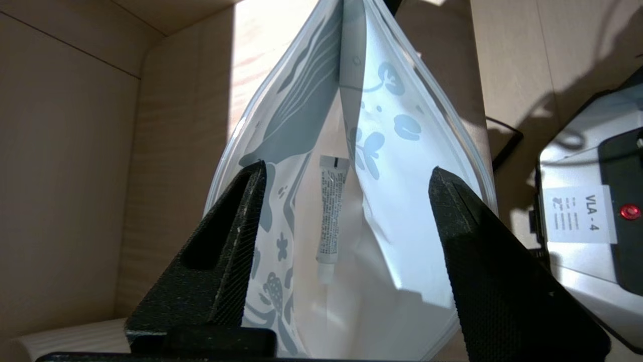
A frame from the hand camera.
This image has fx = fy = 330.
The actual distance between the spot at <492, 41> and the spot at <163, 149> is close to 928 mm.
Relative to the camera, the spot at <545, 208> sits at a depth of 594 mm.
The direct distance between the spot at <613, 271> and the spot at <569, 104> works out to 444 mm.
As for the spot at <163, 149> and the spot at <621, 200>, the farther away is the spot at <621, 200>.
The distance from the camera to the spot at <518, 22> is 882 mm.
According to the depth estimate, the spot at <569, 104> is 795 mm from the camera.
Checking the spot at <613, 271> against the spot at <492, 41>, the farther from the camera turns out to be the spot at <492, 41>.
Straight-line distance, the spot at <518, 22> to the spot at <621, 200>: 577 mm.
